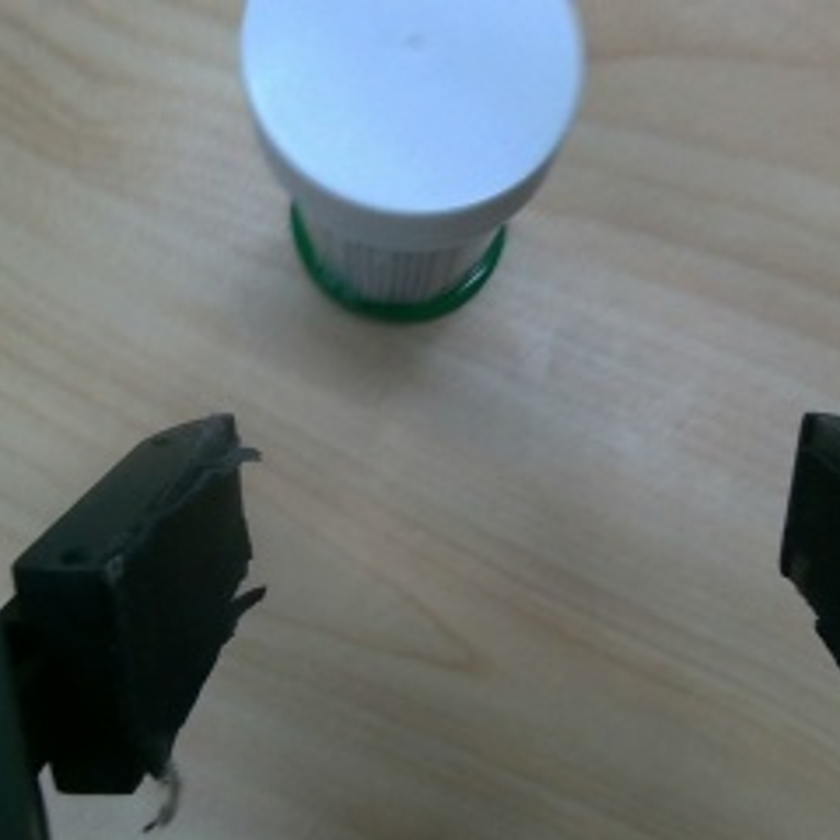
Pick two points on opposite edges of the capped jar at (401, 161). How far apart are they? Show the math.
Actual size ≈ 3.2 cm
Edge pixels: (271, 161), (551, 161)
Size in the image = 551 − 271 = 280 px
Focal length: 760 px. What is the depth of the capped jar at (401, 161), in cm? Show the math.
Depth = focal length × actual size / size in the image = 760 × 3.2 / 280 = 8.7 cm
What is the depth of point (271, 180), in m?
0.139
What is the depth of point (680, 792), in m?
0.133
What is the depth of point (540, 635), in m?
0.134
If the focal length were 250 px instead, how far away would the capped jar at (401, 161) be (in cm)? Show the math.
Depth = focal length × actual size / size in the image = 250 × 3.2 / 280 = 2.9 cm
